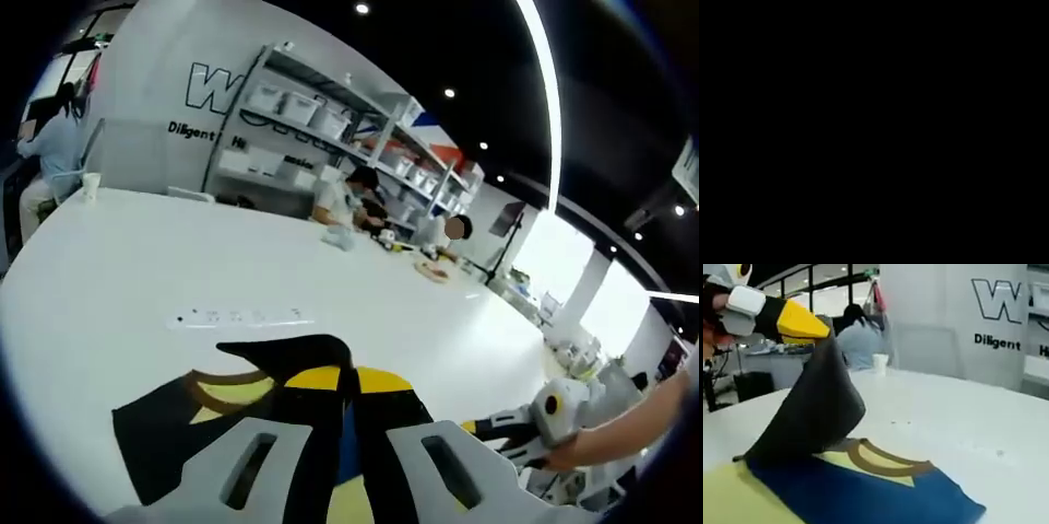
Is the spot at pixel 802,319 or is the navy garment at 876,497 the farther one from the camera?
=> That's the navy garment at 876,497.
What's the range from the camera to the spot at pixel 860,367? Use centimetres.
=> The spot at pixel 860,367 sits about 217 cm away.
In this image, is the spot at pixel 993,293 over 150 cm away from the camera?
=> Yes
Of the spot at pixel 922,342 and the spot at pixel 915,289, which has the smaller depth?
=> Should be the spot at pixel 922,342.
How much distance separates the camera from the spot at pixel 845,355? Use centimetres.
=> Roughly 225 cm.
The spot at pixel 860,367 and the navy garment at 876,497: distance? Use centimetres.
=> Straight line: 195 cm.
More than 120 cm between the camera and the spot at pixel 774,373?
=> Yes
